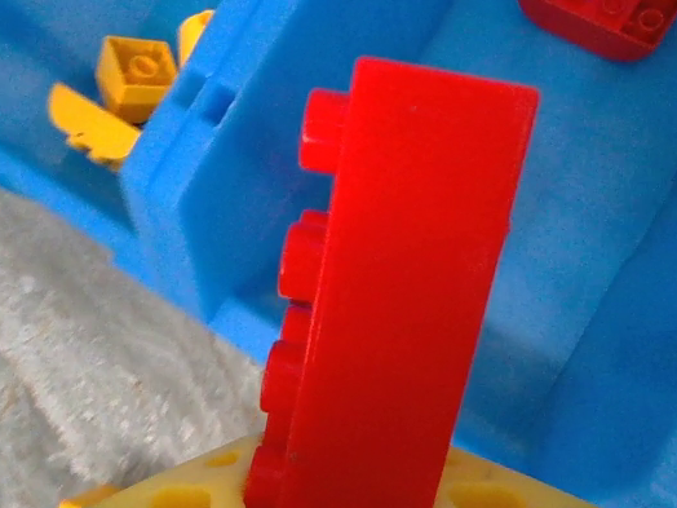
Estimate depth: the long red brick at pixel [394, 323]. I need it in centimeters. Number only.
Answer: 6.1
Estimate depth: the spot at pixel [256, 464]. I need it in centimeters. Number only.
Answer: 6.8
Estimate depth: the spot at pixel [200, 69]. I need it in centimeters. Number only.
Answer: 14.6
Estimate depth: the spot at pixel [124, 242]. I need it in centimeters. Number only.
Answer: 20.5
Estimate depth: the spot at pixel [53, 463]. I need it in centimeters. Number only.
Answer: 25.5
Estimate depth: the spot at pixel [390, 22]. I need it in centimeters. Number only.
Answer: 20.3
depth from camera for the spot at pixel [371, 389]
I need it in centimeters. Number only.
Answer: 6.3
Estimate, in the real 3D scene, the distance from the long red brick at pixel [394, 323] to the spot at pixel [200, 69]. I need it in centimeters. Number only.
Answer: 11.4
